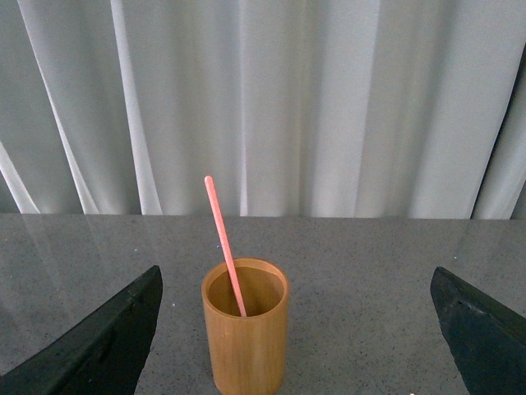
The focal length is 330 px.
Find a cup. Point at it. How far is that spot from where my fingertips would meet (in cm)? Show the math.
Where the fingertips would meet: at (289, 275), depth ≈ 10.0 cm
Cup: at (247, 345), depth ≈ 29.0 cm
Forward = object depth − fingertip depth = 29.0 − 10.0 = 19.0 cm
Right of the fingertips ≈ -2.2 cm
Down from the fingertips ≈ 10.5 cm
Straight-line distance = √(forward² + right² + down²) = √(19.0² + (-2.2)² + 10.5²) = 21.8 cm
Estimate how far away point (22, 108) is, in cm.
57.7
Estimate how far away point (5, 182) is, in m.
0.66
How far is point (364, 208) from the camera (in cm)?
64.3
